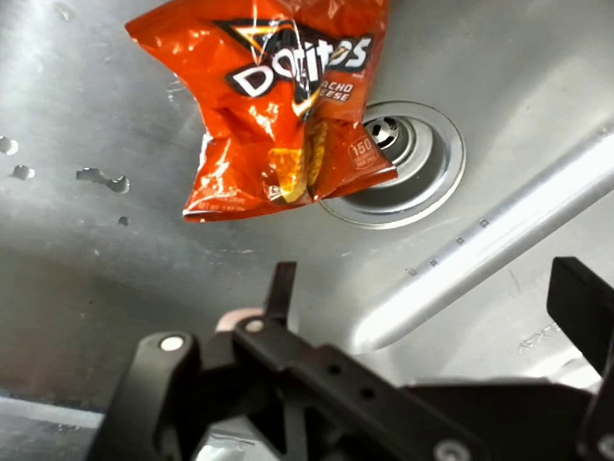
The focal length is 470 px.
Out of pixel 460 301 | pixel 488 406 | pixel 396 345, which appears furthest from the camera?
pixel 396 345

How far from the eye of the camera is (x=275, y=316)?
0.407ft

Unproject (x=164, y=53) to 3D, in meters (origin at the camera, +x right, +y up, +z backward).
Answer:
(-0.063, 0.079, -0.213)

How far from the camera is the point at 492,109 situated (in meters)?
0.309

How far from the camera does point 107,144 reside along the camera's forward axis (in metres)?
0.303

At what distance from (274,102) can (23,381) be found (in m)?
0.223

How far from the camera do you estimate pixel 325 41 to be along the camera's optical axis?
0.215 meters

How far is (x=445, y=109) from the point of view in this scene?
1.013 ft

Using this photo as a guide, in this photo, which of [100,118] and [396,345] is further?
[396,345]

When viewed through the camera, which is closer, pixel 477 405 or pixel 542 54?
pixel 477 405

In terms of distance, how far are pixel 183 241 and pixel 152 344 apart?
0.872 ft

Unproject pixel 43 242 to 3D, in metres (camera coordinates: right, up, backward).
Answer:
(-0.180, -0.008, -0.333)

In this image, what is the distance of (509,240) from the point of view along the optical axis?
36.7 centimetres

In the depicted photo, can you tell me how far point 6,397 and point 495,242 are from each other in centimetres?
35.1

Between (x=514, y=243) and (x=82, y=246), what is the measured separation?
327mm

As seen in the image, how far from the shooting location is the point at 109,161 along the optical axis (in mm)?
312

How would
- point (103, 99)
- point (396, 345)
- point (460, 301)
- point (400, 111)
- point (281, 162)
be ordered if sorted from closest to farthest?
point (281, 162) < point (103, 99) < point (400, 111) < point (460, 301) < point (396, 345)

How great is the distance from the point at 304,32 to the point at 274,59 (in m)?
0.020

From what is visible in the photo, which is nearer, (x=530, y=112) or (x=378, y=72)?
(x=378, y=72)

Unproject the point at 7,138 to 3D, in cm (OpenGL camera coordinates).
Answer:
(-18.0, 5.6, -29.3)

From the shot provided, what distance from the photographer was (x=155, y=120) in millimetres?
295

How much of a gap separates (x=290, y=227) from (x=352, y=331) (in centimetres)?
13.5

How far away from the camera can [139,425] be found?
85mm
